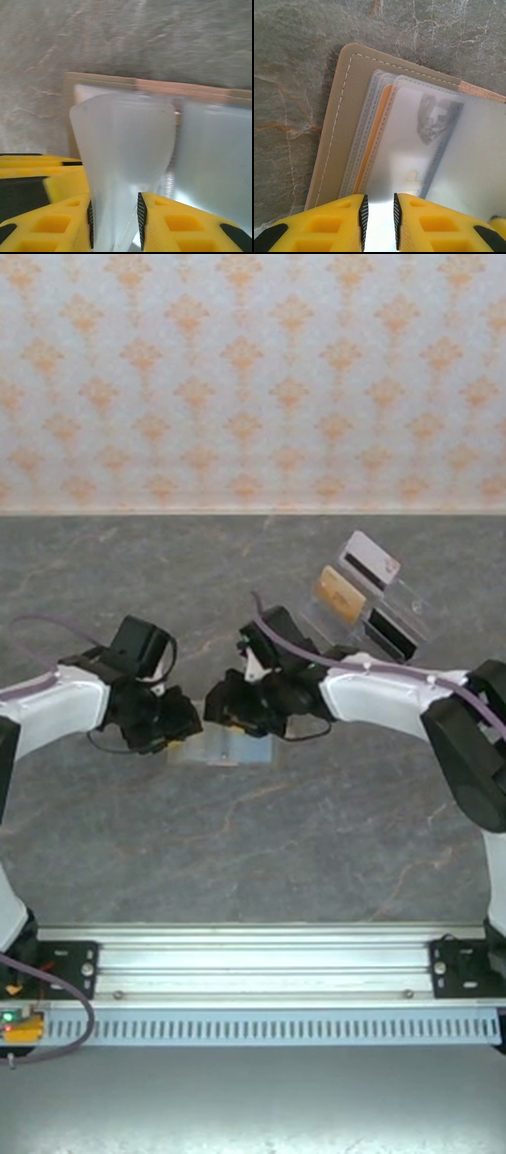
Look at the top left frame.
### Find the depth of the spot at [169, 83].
101 mm.

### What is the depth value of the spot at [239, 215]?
96 mm.

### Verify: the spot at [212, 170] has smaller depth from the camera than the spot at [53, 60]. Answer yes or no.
Yes.

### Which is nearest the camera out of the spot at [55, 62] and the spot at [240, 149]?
The spot at [240, 149].

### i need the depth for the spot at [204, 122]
91 mm.

